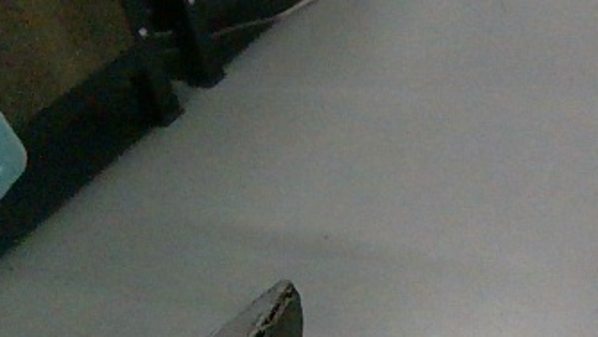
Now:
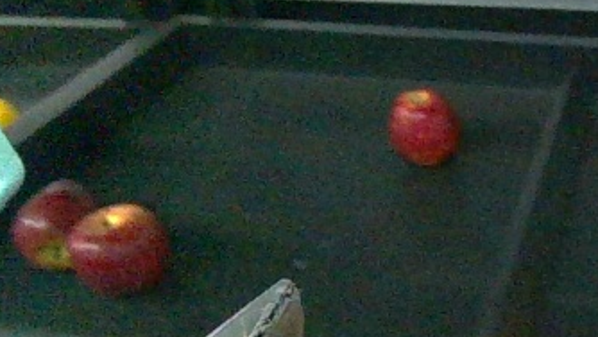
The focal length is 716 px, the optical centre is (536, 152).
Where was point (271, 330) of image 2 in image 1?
on the gripper
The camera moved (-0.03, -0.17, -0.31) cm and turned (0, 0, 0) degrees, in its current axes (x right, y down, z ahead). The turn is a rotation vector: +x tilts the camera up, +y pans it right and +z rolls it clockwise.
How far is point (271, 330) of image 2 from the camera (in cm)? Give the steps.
Match in image 1: it moves with the camera, so can't triangulate
Depth by eye ≈ 8.7 cm
